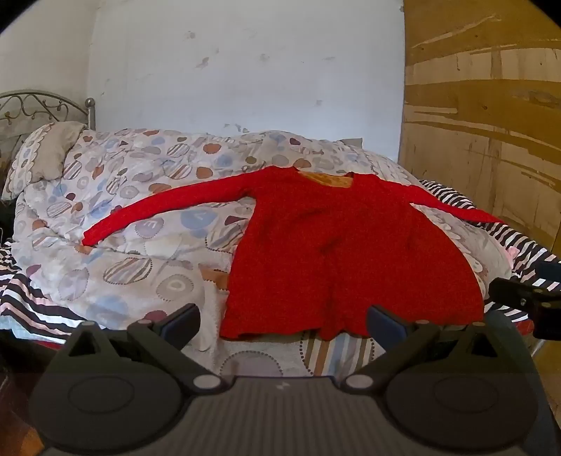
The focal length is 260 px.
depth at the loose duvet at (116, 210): 50.6 centimetres
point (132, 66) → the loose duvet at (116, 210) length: 155.7 centimetres
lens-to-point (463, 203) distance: 71.8 centimetres
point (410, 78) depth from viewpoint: 132.6 centimetres
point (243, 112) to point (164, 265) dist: 146.6 centimetres
